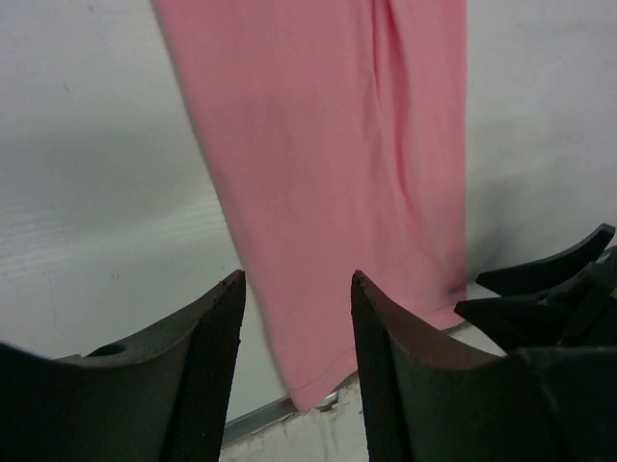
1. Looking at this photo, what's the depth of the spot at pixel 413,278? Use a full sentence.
Relative to the camera, the spot at pixel 413,278 sits at a depth of 343 mm.
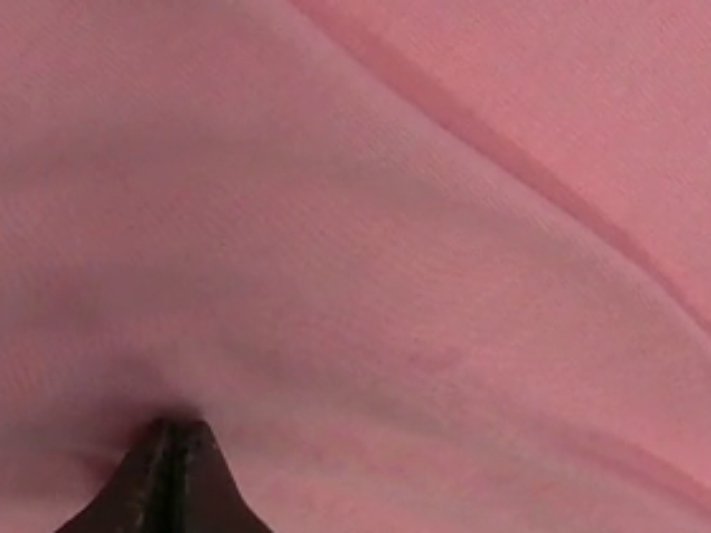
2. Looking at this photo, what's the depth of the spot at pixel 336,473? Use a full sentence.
Relative to the camera, the spot at pixel 336,473 sits at a depth of 155 mm.
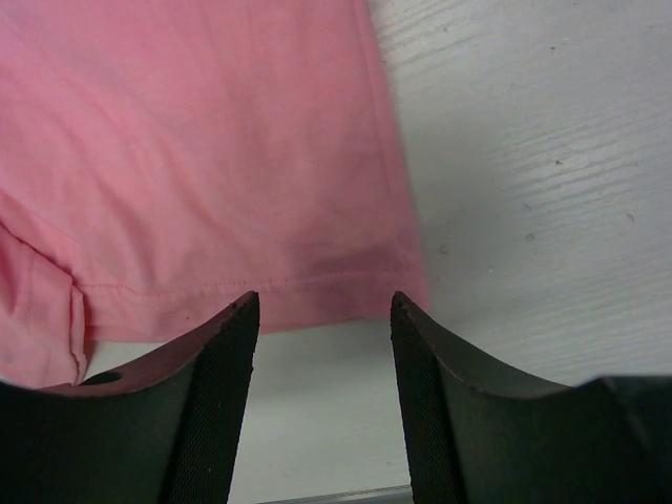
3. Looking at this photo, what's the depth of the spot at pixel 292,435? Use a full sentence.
Relative to the camera, the spot at pixel 292,435 sits at a depth of 208 mm.
